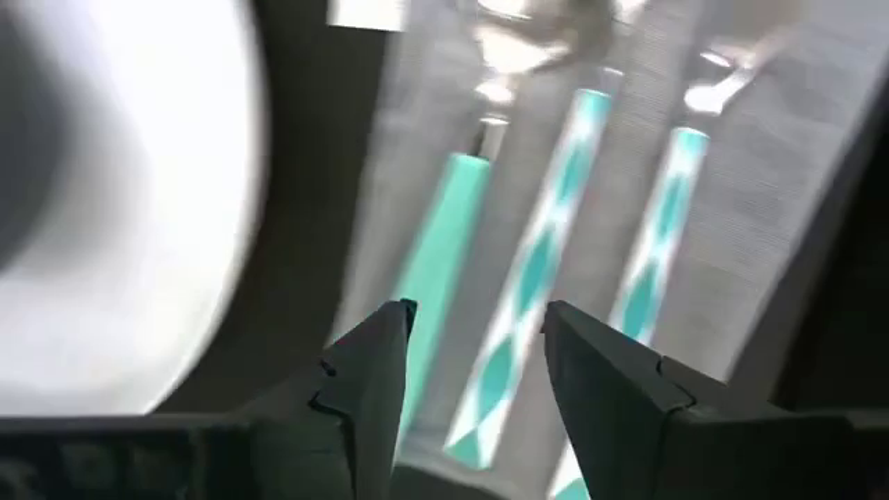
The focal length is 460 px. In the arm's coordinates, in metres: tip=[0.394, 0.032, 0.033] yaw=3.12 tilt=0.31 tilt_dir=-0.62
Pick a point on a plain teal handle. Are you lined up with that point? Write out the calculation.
Plain teal handle: at (427, 284)
Going straight down, the gripper lands at: (504, 290)
Offset right in the image ≈ -0.024 m
Offset up in the image ≈ 0.000 m
Image right, in the arm's axes = (cos(yaw), sin(yaw)) = (cos(3.12), sin(3.12)) = (-1.000, 0.022)
Image up, in the arm's axes = (-sin(yaw), cos(yaw)) = (-0.022, -1.000)
Move = offset right · image right + offset up · image up = -0.024 · (-1.000, 0.022) + 0.000 · (-0.022, -1.000) = (0.024, -0.001) m
Goal = tip + move = (0.394, 0.032) + (0.024, -0.001) = (0.418, 0.031) m
Distance to move = √(0.024² + (-0.001)²) = 0.024 m
Lined up (within 0.02 m)? 0.024 ≥ 0.02, so no
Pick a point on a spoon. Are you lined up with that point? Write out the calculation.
Spoon: at (532, 34)
Going straight down, the gripper lands at: (504, 290)
Offset right in the image ≈ 0.006 m
Offset up in the image ≈ 0.076 m
Image right, in the arm's axes = (cos(yaw), sin(yaw)) = (cos(3.12), sin(3.12)) = (-1.000, 0.022)
Image up, in the arm's axes = (-sin(yaw), cos(yaw)) = (-0.022, -1.000)
Move = offset right · image right + offset up · image up = 0.006 · (-1.000, 0.022) + 0.076 · (-0.022, -1.000) = (-0.008, -0.076) m
Goal = tip + move = (0.394, 0.032) + (-0.008, -0.076) = (0.386, -0.044) m
Distance to move = √((-0.008)² + (-0.076)²) = 0.076 m
Lined up (within 0.02 m)? 0.076 ≥ 0.02, so no
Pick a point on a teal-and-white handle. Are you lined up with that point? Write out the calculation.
Teal-and-white handle: at (489, 393)
Going straight down, the gripper lands at: (504, 290)
Offset right in the image ≈ -0.003 m
Offset up in the image ≈ -0.035 m
Image right, in the arm's axes = (cos(yaw), sin(yaw)) = (cos(3.12), sin(3.12)) = (-1.000, 0.022)
Image up, in the arm's axes = (-sin(yaw), cos(yaw)) = (-0.022, -1.000)
Move = offset right · image right + offset up · image up = -0.003 · (-1.000, 0.022) + (-0.035) · (-0.022, -1.000) = (0.004, 0.035) m
Goal = tip + move = (0.394, 0.032) + (0.004, 0.035) = (0.398, 0.067) m
Distance to move = √(0.004² + 0.035²) = 0.035 m
Lined up (within 0.02 m)? 0.035 ≥ 0.02, so no
